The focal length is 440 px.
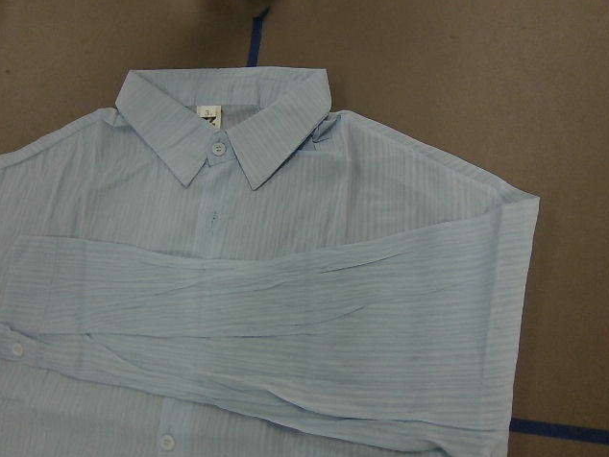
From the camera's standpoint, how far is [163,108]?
0.43 m

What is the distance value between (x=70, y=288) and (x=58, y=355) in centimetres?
6.0

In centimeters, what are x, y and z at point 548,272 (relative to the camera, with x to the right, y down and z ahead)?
(18.9, 3.4, 34.4)

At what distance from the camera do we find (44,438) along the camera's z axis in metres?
0.39

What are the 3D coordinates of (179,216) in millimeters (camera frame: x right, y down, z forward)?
(-115, -11, 408)

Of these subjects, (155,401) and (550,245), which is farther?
(155,401)

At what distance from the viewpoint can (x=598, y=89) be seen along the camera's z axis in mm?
367

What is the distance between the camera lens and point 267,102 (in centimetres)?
41.6

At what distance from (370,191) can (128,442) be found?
293 millimetres

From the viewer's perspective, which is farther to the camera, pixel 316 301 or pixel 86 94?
pixel 86 94

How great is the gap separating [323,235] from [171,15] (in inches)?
11.22

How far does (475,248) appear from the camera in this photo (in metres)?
0.35

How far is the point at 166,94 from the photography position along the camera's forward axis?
0.44 meters

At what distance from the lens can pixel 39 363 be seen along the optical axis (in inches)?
15.69

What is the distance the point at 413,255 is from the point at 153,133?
26.8 centimetres

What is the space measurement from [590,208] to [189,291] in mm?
336

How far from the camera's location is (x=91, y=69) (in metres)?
0.46

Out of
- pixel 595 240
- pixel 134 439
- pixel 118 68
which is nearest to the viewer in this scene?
pixel 595 240

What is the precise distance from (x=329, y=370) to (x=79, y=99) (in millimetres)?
368

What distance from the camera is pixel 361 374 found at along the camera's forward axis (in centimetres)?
34.8

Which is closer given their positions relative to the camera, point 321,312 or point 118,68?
point 321,312

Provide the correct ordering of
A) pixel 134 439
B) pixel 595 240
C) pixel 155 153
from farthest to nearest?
pixel 155 153
pixel 134 439
pixel 595 240

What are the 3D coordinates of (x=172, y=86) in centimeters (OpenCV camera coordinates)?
(-13.0, -14.0, 43.8)
